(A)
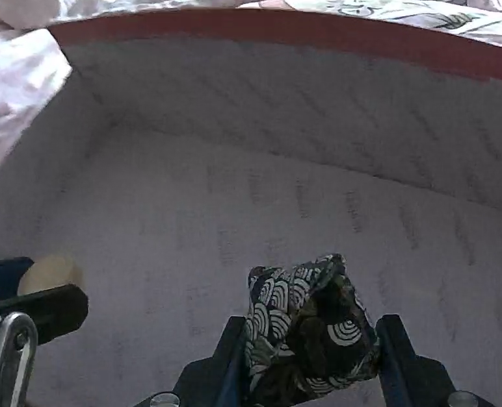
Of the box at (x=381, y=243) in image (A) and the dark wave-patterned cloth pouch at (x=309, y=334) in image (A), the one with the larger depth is the box.
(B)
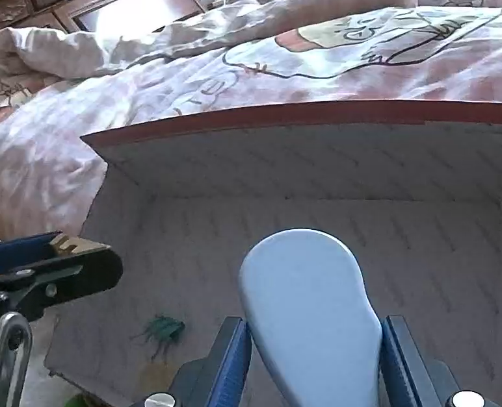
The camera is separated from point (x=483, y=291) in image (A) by 14.9 cm.
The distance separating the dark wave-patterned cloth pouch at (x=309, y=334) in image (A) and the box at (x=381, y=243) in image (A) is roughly 9.3 cm.
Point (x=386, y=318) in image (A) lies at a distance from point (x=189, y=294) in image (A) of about 10.4 cm.
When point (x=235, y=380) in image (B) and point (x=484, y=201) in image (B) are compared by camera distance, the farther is point (x=484, y=201) in image (B).
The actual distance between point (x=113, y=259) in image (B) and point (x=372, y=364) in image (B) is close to 12.5 cm.
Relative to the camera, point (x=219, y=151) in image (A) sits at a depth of 22.4 cm.
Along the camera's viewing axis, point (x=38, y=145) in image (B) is 45.0 cm out.
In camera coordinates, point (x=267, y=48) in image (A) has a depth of 14.6 cm.
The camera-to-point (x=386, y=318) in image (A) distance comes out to 10.4 cm.
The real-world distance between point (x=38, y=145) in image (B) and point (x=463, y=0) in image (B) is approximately 82.4 cm.
